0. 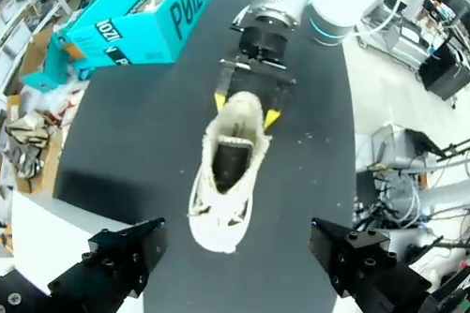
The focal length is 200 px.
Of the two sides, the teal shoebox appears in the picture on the left.
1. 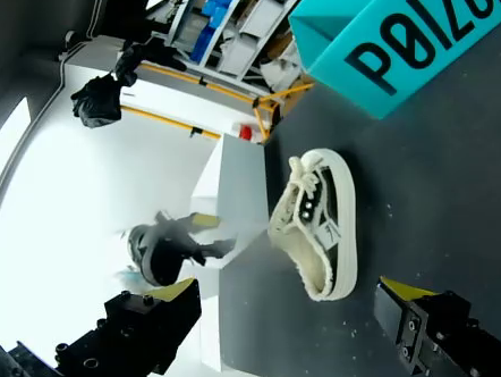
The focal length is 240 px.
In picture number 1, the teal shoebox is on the right.
